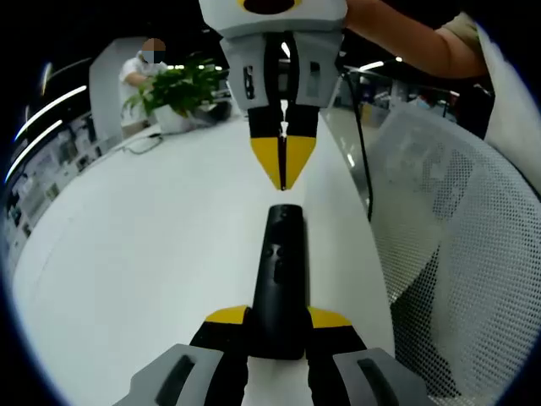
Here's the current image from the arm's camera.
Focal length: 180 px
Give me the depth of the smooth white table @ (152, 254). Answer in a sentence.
The smooth white table @ (152, 254) is at a depth of 163 mm.

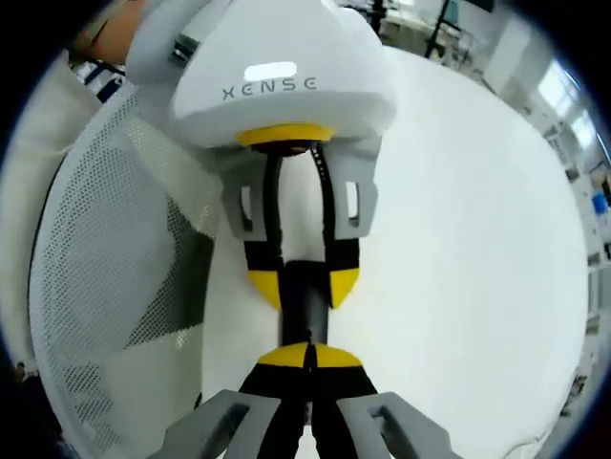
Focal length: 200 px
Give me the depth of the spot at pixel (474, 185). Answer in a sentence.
The spot at pixel (474, 185) is at a depth of 203 mm.

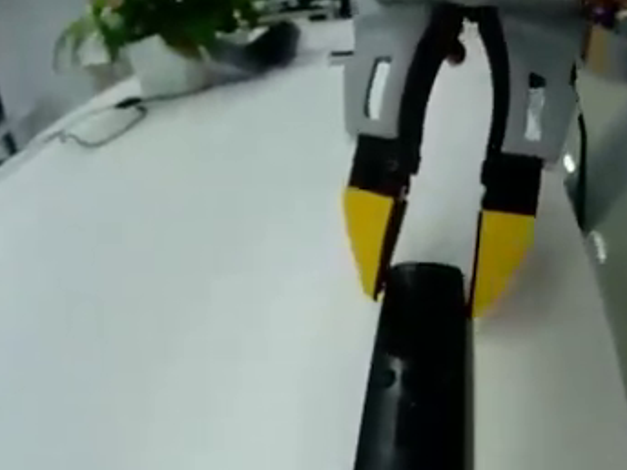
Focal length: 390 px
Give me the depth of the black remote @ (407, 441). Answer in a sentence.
The black remote @ (407, 441) is at a depth of 109 mm.

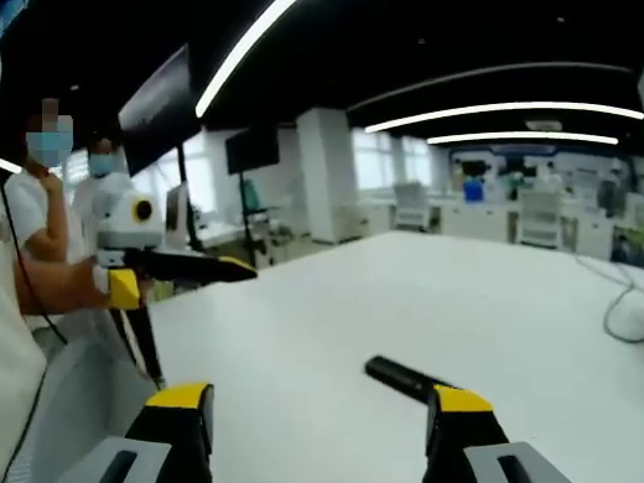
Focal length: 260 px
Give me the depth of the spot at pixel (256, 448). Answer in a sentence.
The spot at pixel (256, 448) is at a depth of 216 mm.

